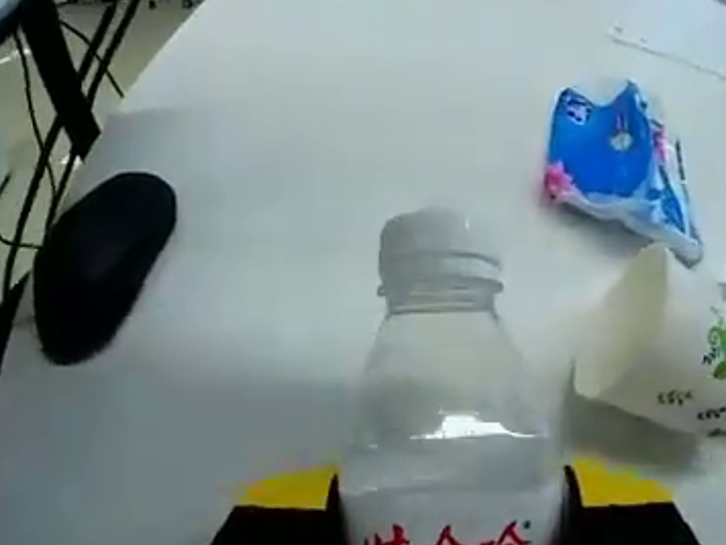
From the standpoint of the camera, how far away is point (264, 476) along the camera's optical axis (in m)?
0.149

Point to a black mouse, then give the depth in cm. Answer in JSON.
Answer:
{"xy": [100, 264], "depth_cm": 17.5}

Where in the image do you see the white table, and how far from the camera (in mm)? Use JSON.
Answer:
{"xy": [361, 60], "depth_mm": 301}

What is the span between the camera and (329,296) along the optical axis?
0.191 metres

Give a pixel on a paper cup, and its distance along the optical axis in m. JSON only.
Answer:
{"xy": [678, 350], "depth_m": 0.114}

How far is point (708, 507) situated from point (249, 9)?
0.518 metres

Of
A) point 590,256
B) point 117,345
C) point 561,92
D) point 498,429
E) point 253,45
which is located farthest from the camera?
point 253,45

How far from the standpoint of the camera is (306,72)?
0.951 feet

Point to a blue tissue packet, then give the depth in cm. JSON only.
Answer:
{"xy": [616, 162], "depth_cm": 23.5}

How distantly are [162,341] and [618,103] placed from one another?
0.318m

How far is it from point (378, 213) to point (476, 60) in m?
0.185

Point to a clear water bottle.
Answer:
(443, 488)

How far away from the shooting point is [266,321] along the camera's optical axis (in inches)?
7.26

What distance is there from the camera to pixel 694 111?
0.302 m

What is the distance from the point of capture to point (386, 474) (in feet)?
0.246

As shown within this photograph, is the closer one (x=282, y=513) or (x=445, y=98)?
(x=282, y=513)

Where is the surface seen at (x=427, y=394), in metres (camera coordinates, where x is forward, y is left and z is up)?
(0.079, -0.012, -0.023)

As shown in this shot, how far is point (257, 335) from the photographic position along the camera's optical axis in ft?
0.592

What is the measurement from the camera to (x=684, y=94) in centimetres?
31.7

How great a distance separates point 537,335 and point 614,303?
3.9 centimetres

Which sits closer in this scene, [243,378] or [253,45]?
[243,378]

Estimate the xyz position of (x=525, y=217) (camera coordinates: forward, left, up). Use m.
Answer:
(0.217, -0.086, 0.030)
